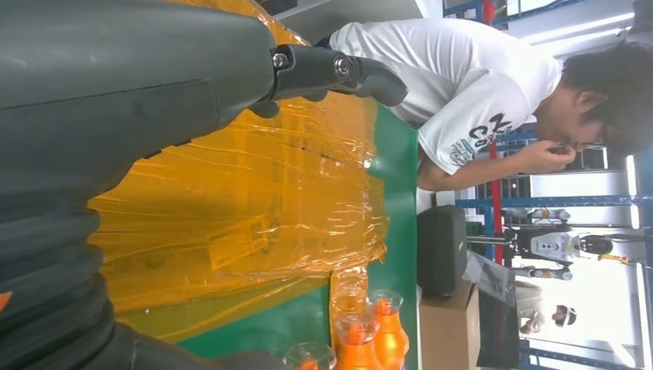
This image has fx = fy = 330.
Q1. What's the distance from my viewpoint to pixel 233,348? Reply in plain English.
A1. 31.6 cm from the camera.

Q2. the depth at pixel 419,97? Reply in plain English.
A2. The camera is 88.5 cm from pixel 419,97.

Q3. How far does pixel 103,203 lie from the point of view of this shot? Reply in plain English.
A3. Its depth is about 21.8 cm.

Q4. how about pixel 543,78, is it farther than 40 cm from the camera
True or false?
A4. true

Q5. How much distance lies between pixel 233,348 and pixel 543,78, point to point? Reply in plain English.
A5. Around 83.1 cm, point to point.

Q6. What's the z-distance of pixel 376,53 from the camera? Reply in plain English.
A6. The depth is 91.1 cm.

